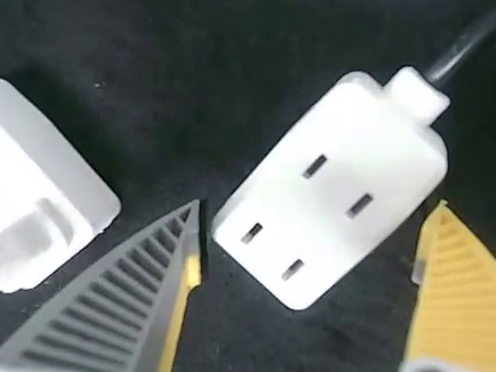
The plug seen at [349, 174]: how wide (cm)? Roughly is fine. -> 3
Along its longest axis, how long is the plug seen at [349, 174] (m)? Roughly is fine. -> 0.06
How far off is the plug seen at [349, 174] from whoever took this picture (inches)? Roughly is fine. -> 4
